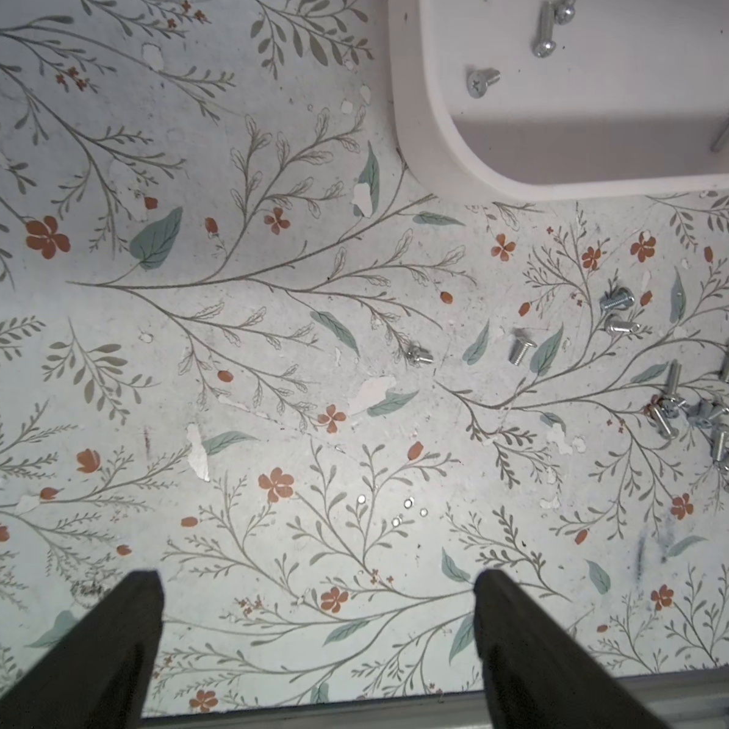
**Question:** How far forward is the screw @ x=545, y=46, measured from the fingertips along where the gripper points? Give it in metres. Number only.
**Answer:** 0.195

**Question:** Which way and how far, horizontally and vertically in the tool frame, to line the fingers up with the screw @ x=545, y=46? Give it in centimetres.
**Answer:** 11.3 to the right and 12.8 up

